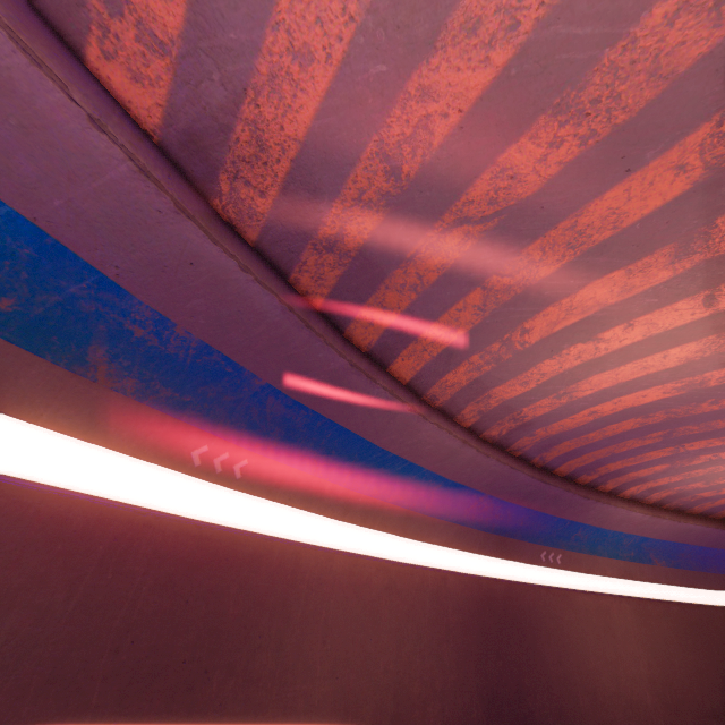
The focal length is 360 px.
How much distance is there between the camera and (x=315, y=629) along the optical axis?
9.09 meters

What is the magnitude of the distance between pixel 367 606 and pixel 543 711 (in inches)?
373

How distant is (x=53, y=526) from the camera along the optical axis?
5547 millimetres

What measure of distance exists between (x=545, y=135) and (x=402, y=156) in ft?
6.28

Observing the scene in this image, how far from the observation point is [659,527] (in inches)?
715

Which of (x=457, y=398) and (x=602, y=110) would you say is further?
(x=457, y=398)

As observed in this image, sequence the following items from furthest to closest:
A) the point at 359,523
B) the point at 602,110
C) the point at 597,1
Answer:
1. the point at 359,523
2. the point at 602,110
3. the point at 597,1

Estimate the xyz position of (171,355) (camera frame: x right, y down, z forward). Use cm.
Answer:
(-344, -13, 654)

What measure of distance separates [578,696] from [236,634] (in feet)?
51.3

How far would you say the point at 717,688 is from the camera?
17.7 m

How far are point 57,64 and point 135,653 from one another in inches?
330

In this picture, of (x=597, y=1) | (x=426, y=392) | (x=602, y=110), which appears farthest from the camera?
(x=426, y=392)

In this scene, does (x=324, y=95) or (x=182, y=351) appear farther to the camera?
(x=182, y=351)

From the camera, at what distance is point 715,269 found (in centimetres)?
630

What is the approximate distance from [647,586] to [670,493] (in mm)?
6550

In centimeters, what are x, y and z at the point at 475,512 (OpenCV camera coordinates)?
(443, 589, 1423)

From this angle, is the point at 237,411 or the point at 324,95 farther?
the point at 237,411

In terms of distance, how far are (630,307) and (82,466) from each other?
1078cm

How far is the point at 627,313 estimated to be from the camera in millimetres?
7523

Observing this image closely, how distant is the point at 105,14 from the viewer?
3.91 metres

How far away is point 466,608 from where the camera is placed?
13.4m

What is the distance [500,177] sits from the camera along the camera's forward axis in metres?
5.41

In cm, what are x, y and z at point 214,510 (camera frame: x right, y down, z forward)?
(-336, 336, 824)
